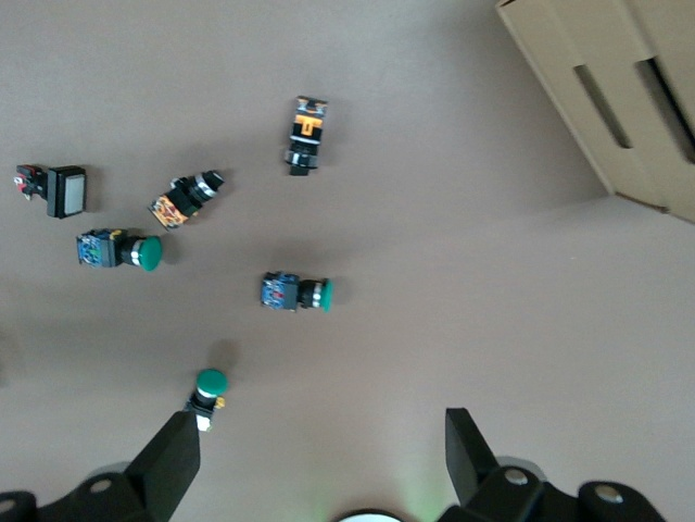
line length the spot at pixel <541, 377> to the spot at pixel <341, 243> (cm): 32.9
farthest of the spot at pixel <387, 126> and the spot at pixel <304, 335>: spot at pixel <304, 335>
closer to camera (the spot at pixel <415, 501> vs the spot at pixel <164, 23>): spot at pixel <164, 23>
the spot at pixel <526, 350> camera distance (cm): 54.3
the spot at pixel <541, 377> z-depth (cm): 56.0
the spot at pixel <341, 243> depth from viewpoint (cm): 48.1
